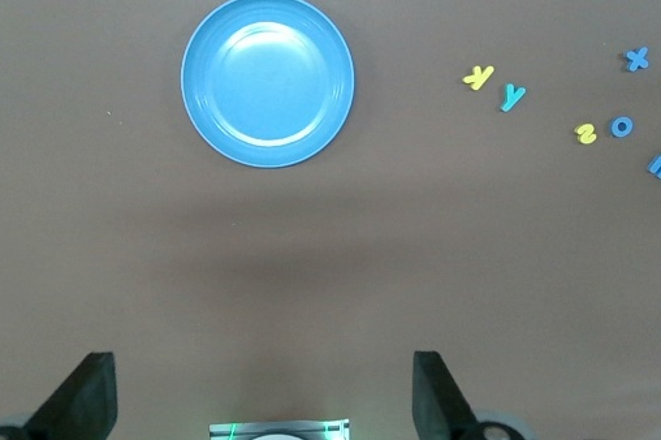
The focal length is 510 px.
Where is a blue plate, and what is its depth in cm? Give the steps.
Position in the image: (268, 81)
Edge pixels: (180, 80), (354, 80)
Span in pixels = 354 - 180 = 174 px
Actual span ≈ 19.9 cm
Depth = focal length * actual span / span in pixels = 510 * 19.9 / 174 = 58.3 cm
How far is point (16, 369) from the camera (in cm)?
67.6
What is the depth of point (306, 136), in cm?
60.0
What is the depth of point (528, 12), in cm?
58.4
